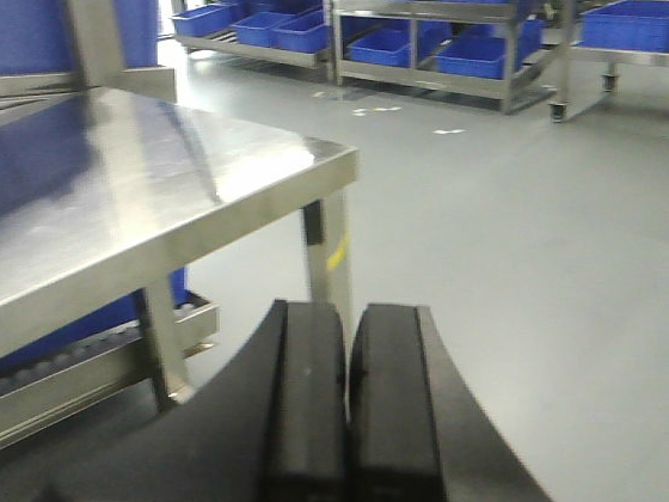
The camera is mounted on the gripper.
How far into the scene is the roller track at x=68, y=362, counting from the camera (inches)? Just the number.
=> 42.0
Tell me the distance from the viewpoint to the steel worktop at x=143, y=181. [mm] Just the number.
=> 565
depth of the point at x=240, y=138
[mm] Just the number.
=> 666
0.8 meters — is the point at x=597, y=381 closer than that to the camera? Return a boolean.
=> False
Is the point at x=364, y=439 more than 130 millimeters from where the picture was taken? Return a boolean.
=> False
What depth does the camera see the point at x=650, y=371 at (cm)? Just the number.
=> 139.9
